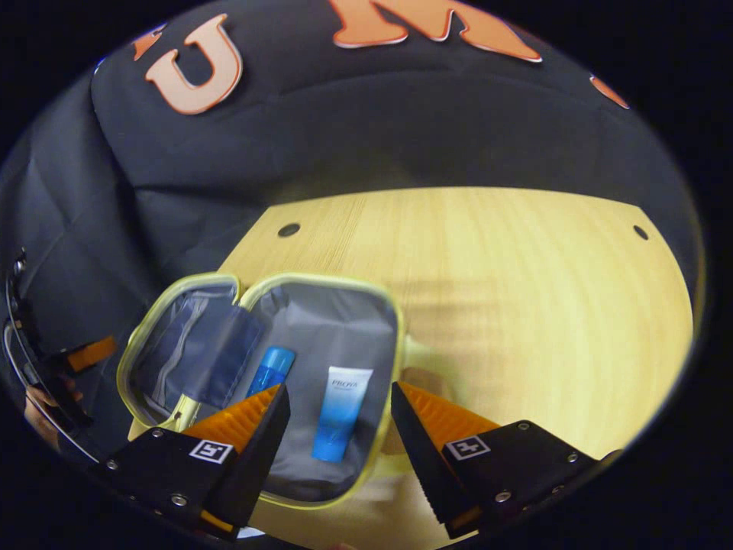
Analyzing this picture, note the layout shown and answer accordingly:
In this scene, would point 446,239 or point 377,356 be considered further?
point 446,239

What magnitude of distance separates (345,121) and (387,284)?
339 millimetres

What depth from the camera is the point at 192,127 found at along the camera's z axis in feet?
1.161

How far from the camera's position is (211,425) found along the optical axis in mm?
75

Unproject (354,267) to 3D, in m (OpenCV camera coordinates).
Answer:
(-0.019, -0.014, 0.402)

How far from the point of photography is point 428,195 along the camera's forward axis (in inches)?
19.58

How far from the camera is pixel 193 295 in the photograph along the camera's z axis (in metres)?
0.358

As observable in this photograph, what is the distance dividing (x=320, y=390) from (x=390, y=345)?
103 millimetres

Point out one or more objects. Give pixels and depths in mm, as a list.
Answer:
- open suitcase [332,314]: 320 mm
- white-and-blue tube [338,412]: 218 mm

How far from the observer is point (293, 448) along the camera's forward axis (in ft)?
0.654

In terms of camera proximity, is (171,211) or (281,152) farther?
(171,211)

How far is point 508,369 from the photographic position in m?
0.235

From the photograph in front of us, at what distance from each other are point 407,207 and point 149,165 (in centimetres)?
73.1

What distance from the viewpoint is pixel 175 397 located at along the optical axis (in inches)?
8.98

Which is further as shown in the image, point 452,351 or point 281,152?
point 281,152

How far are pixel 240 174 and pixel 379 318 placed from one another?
1.632ft

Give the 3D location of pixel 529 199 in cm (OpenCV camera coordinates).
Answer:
(36.0, -18.4, 42.3)

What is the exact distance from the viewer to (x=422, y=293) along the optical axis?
1.107ft
